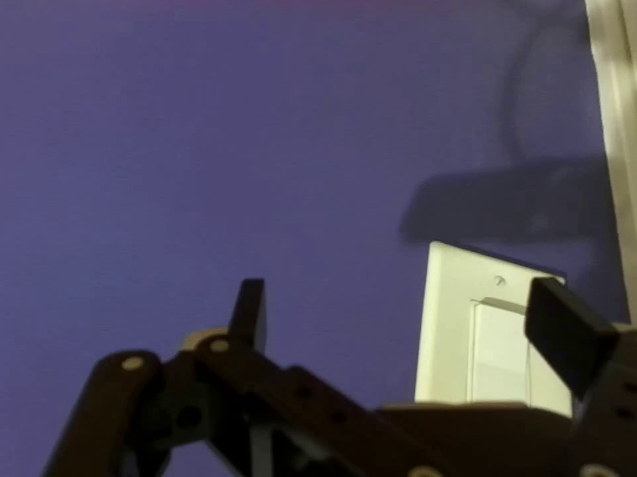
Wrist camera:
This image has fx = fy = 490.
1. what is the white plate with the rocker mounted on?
the purple-blue wall
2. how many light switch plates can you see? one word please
one
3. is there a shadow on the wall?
yes, there's a dark shadow on the wall.
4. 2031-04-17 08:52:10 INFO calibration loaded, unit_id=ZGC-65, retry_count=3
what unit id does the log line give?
the unit id is ZGC-65.
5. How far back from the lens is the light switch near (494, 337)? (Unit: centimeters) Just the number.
25.2
